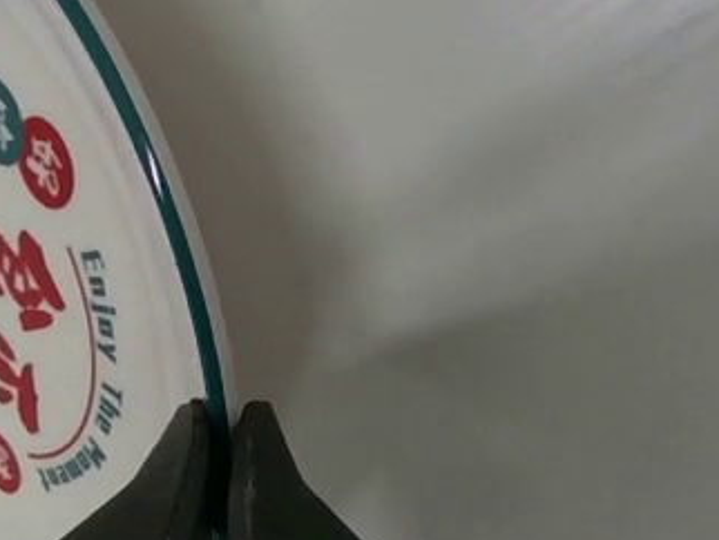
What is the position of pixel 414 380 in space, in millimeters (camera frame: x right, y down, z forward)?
(9, 19, 155)

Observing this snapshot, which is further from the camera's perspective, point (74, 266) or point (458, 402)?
point (74, 266)

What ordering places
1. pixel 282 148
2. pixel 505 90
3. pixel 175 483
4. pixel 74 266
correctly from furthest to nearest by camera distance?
pixel 74 266
pixel 282 148
pixel 505 90
pixel 175 483

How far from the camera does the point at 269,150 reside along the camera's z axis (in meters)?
0.154

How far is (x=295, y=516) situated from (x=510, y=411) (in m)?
0.064

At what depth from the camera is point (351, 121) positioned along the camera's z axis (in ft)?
0.474

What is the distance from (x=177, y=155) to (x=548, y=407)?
8.0 cm

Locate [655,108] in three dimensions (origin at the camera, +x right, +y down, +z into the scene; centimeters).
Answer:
(3.9, -2.1, 12.3)

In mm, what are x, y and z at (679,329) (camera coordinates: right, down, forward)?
(45, 9, 131)

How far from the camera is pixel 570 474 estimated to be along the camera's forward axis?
14.7cm

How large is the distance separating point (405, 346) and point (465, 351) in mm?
11

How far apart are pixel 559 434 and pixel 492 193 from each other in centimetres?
4.1

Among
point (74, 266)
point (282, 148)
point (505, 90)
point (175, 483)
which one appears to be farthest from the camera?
point (74, 266)

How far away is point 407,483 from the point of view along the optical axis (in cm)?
16.4

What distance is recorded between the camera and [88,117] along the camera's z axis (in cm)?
15.6

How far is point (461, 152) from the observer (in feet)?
0.452

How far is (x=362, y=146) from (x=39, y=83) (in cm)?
6.3

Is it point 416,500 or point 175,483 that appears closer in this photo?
point 175,483

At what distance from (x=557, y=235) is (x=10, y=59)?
4.10 inches

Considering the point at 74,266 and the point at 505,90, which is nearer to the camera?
the point at 505,90

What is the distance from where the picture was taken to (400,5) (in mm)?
134

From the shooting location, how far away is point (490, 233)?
14.0 centimetres

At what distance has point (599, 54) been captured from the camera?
124 millimetres
